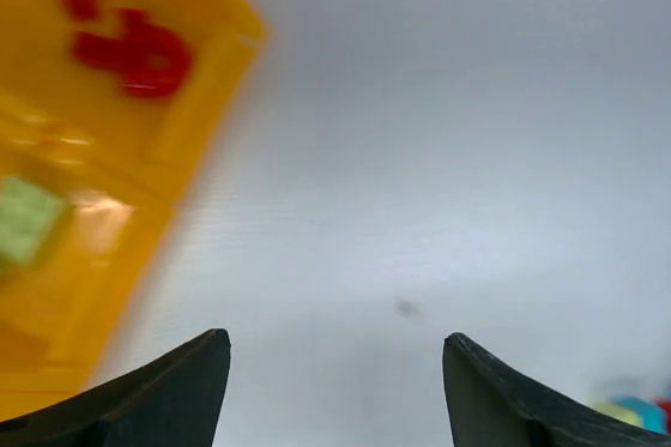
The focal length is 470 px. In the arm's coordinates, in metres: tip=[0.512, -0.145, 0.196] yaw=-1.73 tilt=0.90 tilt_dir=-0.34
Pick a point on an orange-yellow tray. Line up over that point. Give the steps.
Orange-yellow tray: pixel (55, 124)
Going straight down, the gripper lands at: (284, 311)
Gap right in the picture ≈ -0.114 m
Gap up in the picture ≈ 0.092 m
Picture right, in the arm's axes = (cos(yaw), sin(yaw)) = (cos(-1.73), sin(-1.73)) = (-0.159, -0.987)
Picture up, in the arm's axes = (-sin(yaw), cos(yaw)) = (0.987, -0.159)
Move = gap right × picture right + gap up × picture up = -0.114 × (-0.159, -0.987) + 0.092 × (0.987, -0.159) = (0.109, 0.098) m
Goal = tip + move = (0.512, -0.145) + (0.109, 0.098) = (0.621, -0.047) m
Distance to move = √(0.109² + 0.098²) = 0.147 m
Lined up to begin with (within 0.02 m)? 0.147 ≥ 0.02, so no
